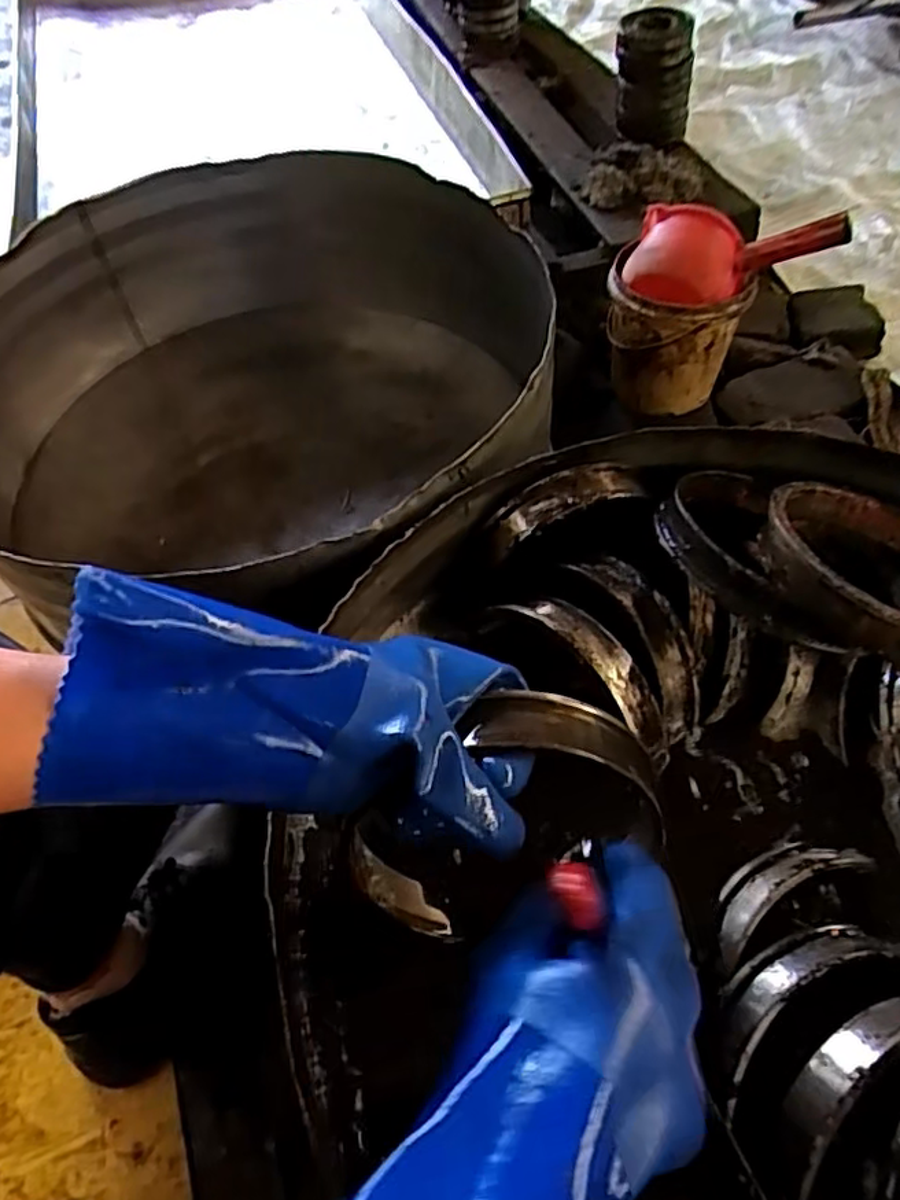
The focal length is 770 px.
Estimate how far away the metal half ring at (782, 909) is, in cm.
45.0
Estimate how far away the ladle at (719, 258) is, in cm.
92.4
